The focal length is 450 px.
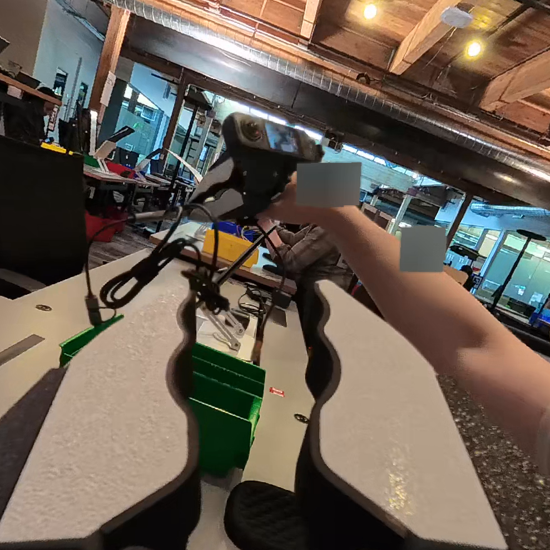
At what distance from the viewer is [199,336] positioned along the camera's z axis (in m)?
1.212

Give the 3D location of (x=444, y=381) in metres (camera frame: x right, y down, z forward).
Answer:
(0.034, 0.023, 0.091)

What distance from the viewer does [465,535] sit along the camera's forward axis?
61 millimetres

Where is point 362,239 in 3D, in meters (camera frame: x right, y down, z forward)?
(0.108, -0.038, 0.573)

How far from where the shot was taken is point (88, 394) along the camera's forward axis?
8.3 cm

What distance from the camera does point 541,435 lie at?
451 millimetres

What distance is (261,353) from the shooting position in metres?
1.278

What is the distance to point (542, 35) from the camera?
4698mm

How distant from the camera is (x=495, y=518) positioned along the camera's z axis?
0.208 ft

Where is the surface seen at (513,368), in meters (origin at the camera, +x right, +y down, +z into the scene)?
(0.263, 0.109, 0.501)

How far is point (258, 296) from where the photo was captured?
1895mm

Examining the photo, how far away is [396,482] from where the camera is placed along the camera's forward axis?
0.068 meters
